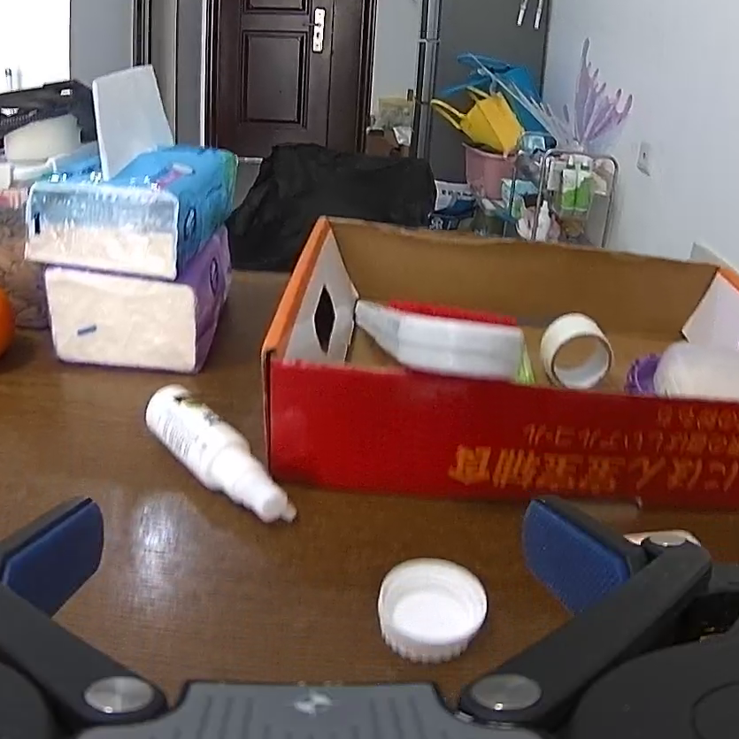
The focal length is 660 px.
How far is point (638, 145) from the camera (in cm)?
174.2
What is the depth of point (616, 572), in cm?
9.8
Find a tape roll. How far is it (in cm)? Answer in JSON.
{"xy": [576, 351], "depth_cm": 41.6}
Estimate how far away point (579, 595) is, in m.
0.110
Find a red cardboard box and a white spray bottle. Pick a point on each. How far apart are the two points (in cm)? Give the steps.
Red cardboard box: pixel (566, 457), depth ≈ 29.7 cm
White spray bottle: pixel (218, 453), depth ≈ 30.5 cm
Offset in the image plane ≈ 16.5 cm
Depth offset = 30.5 − 29.7 = 0.8 cm
Distance = √(offset in the image plane² + depth offset²) = √(16.5² + 0.8²) = 16.5 cm
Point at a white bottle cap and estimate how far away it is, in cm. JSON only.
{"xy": [432, 611], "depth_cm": 23.5}
